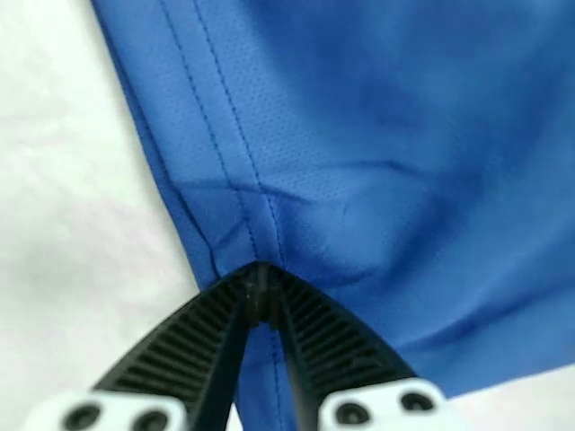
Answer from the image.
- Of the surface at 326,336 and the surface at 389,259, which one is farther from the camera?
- The surface at 389,259 is more distant.
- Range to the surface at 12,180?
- It's roughly 0.119 metres from the lens.
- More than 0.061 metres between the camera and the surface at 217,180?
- yes
